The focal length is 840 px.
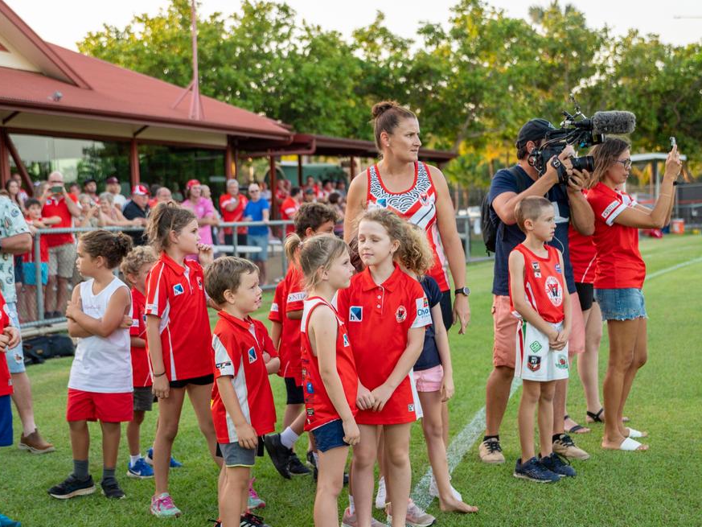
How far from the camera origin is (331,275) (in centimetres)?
360

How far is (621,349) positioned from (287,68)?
27.0 meters

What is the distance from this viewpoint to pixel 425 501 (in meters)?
4.44

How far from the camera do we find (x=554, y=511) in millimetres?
4187

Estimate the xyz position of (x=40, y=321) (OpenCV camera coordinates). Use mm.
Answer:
(-3607, 673, 9769)

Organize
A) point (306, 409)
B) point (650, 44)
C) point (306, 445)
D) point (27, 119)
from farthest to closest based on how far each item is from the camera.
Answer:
point (650, 44), point (27, 119), point (306, 445), point (306, 409)

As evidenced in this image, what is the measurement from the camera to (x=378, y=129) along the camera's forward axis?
4525 mm

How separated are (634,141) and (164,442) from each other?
47.7m

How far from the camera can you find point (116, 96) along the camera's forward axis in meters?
17.5

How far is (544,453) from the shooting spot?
480 cm

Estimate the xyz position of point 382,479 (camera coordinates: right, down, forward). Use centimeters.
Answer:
(16, 112, 437)

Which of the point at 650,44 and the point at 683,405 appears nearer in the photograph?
the point at 683,405

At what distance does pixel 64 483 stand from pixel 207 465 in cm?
89

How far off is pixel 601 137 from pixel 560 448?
1.87m

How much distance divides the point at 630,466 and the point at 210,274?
2.68m

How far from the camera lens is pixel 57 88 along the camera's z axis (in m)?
15.9

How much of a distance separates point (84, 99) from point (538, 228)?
13.0m

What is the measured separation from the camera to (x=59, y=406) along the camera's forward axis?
693cm

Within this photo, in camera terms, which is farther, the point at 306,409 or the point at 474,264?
the point at 474,264

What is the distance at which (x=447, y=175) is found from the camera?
4164 centimetres

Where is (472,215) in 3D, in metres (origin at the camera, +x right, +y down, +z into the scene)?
(4.82, -1.92, 33.58)

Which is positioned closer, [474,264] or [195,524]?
[195,524]

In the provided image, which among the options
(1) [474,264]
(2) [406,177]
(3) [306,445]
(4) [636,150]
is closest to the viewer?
(2) [406,177]
